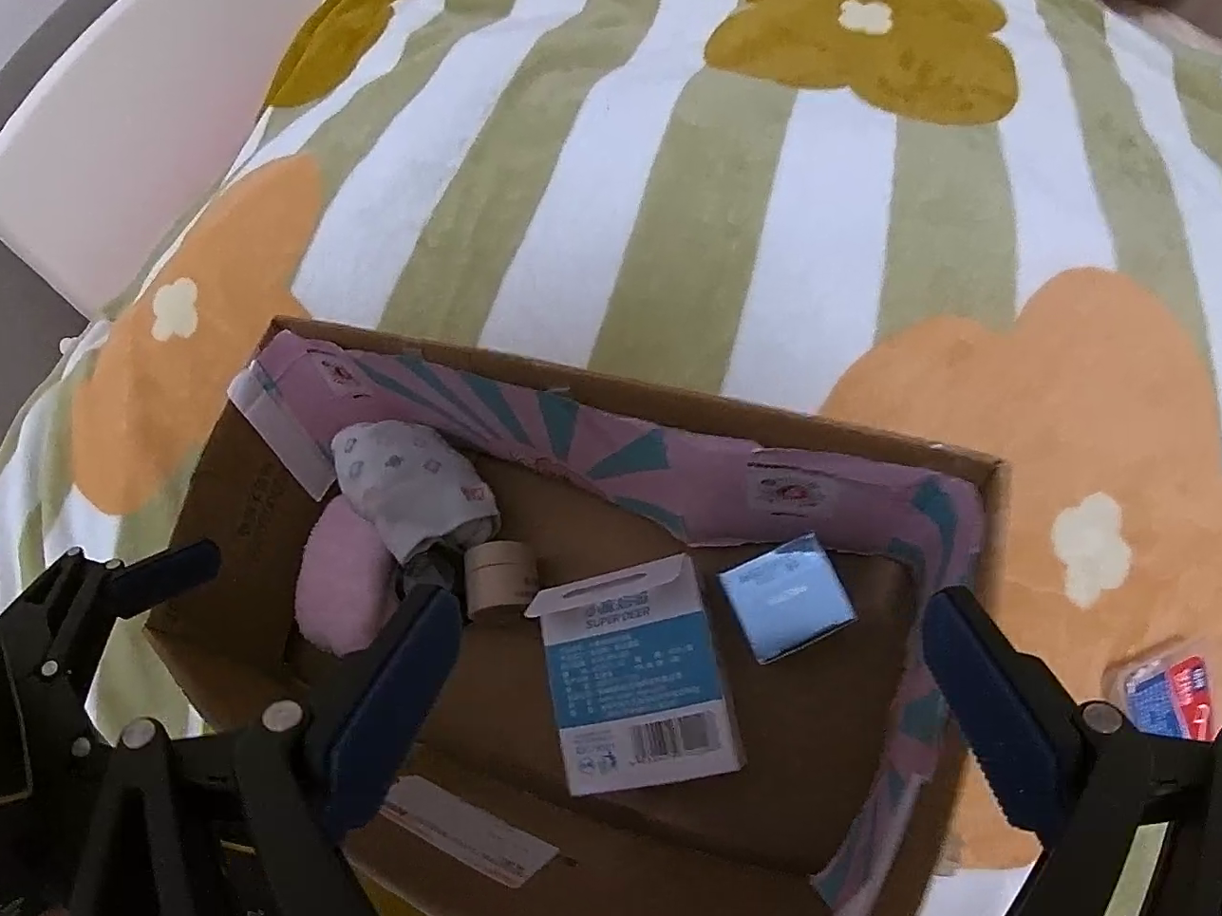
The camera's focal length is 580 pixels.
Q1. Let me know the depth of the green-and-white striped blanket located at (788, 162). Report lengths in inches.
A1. 11.5in.

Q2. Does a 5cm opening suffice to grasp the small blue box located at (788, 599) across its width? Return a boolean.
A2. True

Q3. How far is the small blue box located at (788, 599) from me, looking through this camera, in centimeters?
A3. 19.7cm.

